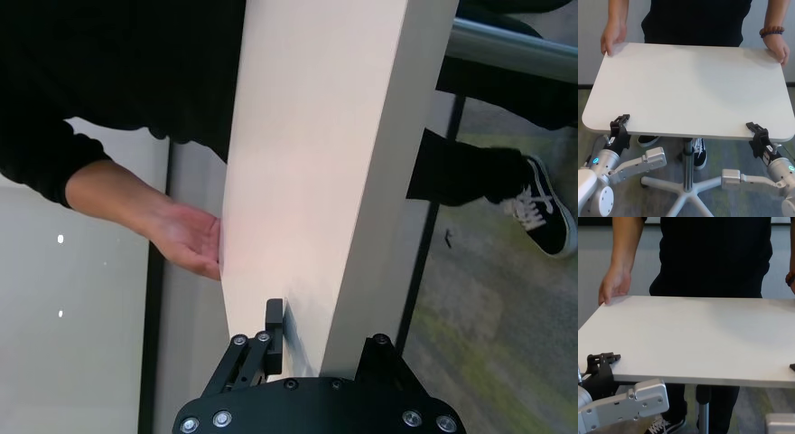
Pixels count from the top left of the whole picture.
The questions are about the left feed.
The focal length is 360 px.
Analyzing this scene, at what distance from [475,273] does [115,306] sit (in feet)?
4.054

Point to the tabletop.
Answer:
(316, 161)

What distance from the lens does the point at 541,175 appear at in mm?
879

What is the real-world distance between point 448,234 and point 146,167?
1076 mm

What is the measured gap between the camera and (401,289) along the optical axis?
147.6cm

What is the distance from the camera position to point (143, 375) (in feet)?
4.402

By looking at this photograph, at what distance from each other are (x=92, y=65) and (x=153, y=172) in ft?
2.277

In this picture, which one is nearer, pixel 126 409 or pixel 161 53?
pixel 161 53

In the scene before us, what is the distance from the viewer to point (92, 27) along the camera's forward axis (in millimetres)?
450

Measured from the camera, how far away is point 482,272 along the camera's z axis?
1.106 metres

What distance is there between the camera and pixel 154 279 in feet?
4.088

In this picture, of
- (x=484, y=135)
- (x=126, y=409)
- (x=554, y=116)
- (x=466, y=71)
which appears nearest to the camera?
(x=466, y=71)

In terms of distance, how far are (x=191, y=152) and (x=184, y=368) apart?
830mm

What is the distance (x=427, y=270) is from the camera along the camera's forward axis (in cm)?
139.0

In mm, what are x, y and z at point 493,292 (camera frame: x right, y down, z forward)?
(626, 218, 1054)

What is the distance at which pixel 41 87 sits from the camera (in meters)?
0.512

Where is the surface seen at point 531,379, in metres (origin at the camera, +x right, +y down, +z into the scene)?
(0.637, 0.409, 0.906)

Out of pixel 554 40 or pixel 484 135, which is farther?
pixel 484 135
